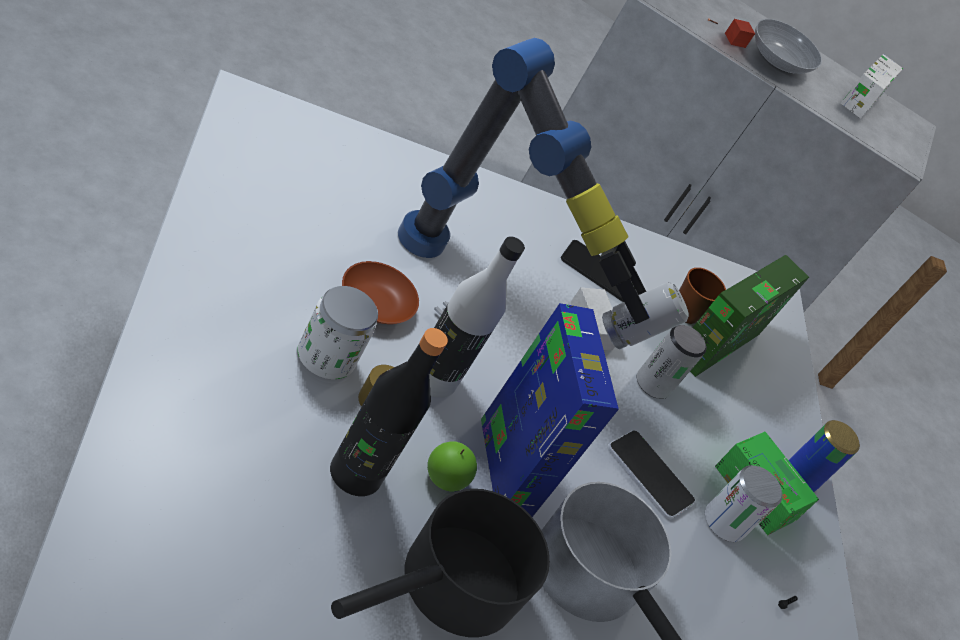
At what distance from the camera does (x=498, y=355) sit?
1.96 metres

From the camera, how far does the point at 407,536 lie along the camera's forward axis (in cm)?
166.7

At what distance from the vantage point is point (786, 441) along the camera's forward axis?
2.10 metres

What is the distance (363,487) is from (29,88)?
197.5 cm

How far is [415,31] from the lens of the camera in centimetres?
403.0

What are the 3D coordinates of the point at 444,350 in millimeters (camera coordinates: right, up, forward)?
(-51, -44, 1782)

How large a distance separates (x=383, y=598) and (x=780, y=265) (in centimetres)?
102.5

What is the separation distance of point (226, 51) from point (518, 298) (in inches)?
73.20

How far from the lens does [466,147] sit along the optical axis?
1.89m

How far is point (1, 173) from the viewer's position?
2.94 m

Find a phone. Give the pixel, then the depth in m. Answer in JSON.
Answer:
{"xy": [651, 474], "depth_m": 1.914}

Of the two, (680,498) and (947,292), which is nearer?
(680,498)

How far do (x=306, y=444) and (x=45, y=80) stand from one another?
6.288 ft

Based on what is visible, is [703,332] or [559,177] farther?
[703,332]

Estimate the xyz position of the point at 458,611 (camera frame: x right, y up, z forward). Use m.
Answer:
(-0.027, -0.368, 1.560)

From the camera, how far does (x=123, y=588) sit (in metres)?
1.46

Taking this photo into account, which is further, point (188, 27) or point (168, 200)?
point (188, 27)

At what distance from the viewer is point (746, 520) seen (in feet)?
6.08
